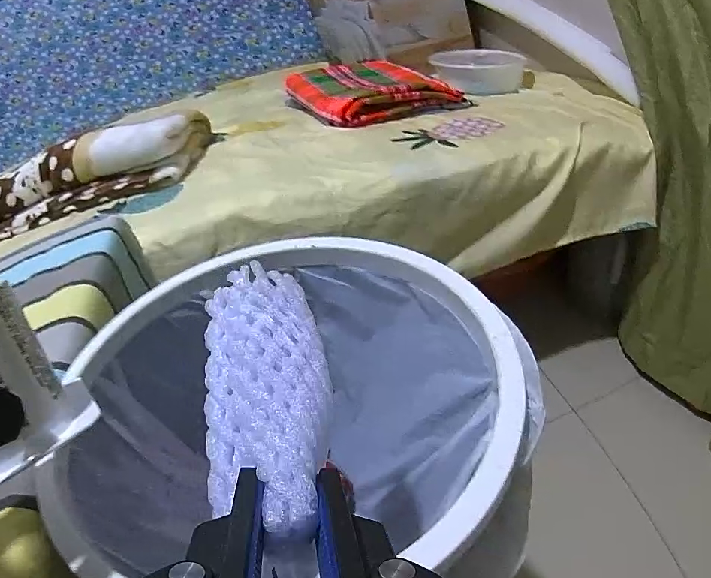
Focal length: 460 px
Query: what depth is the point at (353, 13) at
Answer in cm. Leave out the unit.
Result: 105.5
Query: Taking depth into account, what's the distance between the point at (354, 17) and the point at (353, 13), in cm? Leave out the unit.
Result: 1.5
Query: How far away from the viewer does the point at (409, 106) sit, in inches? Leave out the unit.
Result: 31.2
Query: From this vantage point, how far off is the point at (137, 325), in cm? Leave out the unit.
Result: 26.8
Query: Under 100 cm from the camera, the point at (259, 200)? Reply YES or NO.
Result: YES
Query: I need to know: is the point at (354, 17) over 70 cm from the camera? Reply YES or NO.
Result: YES
